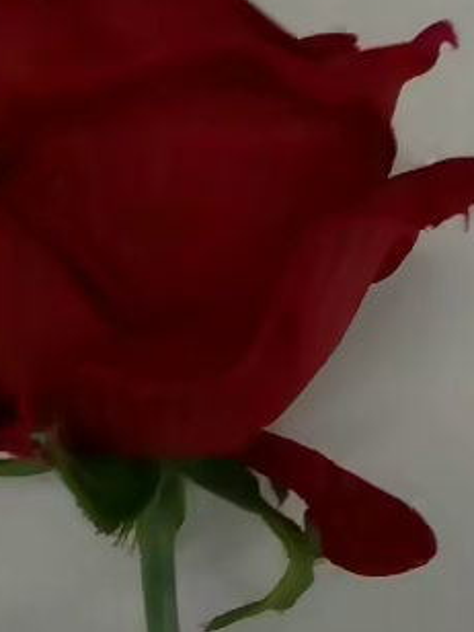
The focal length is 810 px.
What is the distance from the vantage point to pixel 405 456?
0.546 ft

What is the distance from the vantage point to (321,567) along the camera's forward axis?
166 mm

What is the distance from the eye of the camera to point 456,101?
15.7 cm

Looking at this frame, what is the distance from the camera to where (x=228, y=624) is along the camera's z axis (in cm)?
16.4

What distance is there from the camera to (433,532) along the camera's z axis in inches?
6.69

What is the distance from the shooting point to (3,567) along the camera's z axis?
15.4 centimetres

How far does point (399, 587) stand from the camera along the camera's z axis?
170 mm

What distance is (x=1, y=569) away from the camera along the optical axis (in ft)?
0.505
